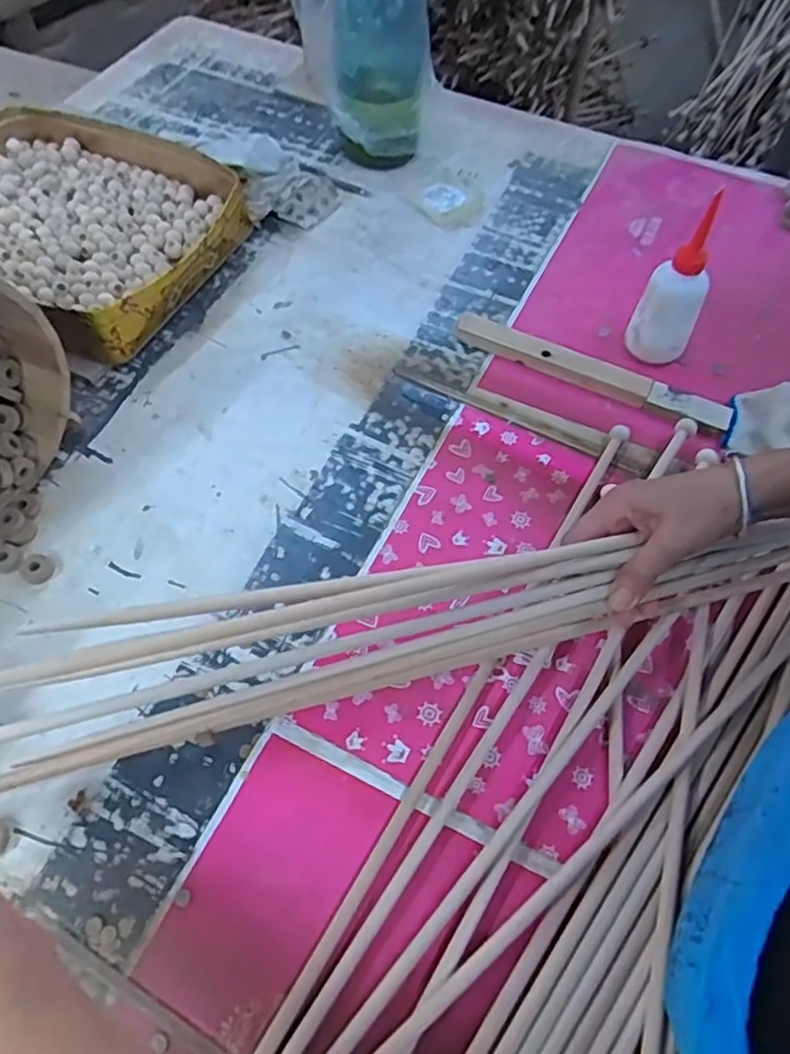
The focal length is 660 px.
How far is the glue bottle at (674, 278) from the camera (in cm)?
67.0
